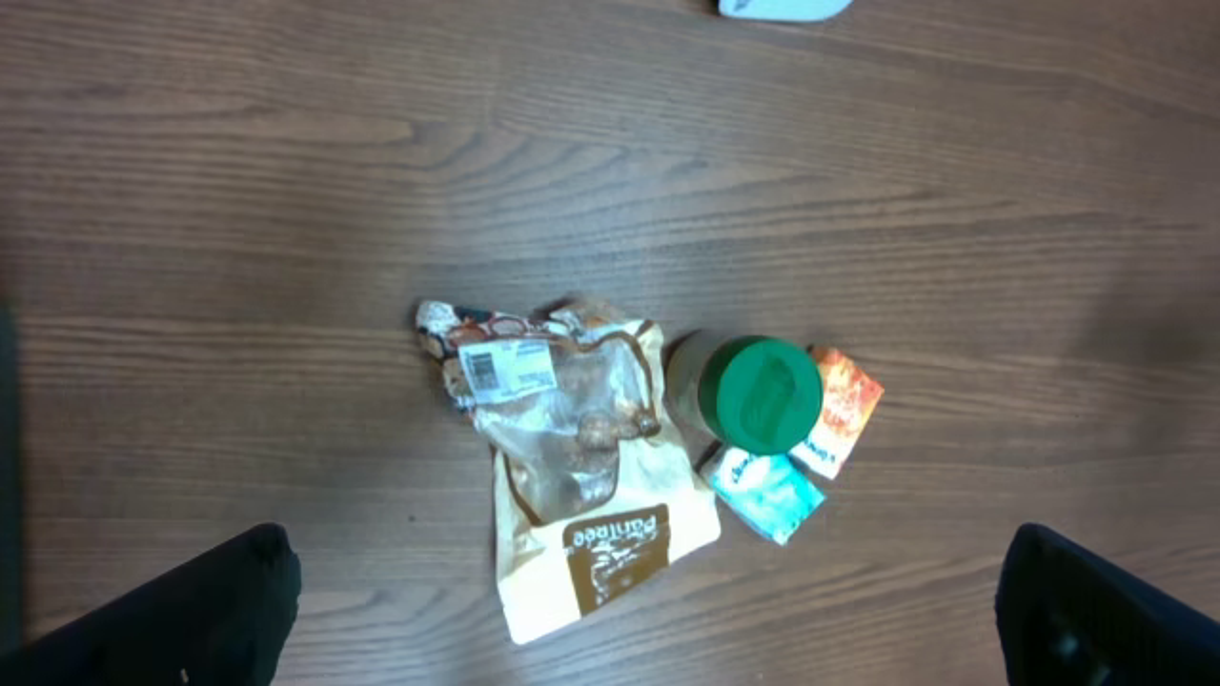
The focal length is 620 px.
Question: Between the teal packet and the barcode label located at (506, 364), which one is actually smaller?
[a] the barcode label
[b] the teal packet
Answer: [a]

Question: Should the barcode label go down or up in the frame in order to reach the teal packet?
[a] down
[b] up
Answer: [a]

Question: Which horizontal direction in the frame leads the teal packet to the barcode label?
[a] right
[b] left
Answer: [b]

